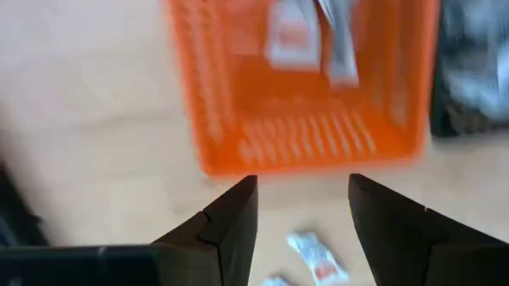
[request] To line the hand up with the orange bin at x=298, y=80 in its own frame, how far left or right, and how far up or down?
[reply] 0.4 centimetres to the right, 2.8 centimetres up.
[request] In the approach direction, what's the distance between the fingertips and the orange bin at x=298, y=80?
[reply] Roughly 8.3 centimetres.
